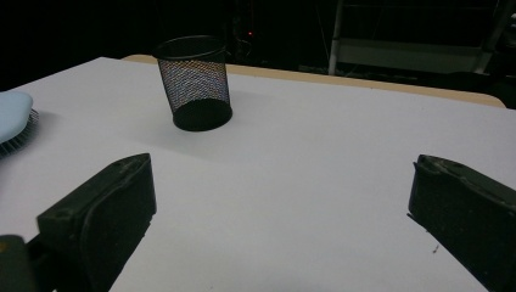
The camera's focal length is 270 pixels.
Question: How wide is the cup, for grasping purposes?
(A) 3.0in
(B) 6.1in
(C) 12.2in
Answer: (A)

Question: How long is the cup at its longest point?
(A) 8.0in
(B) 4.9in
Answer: (B)

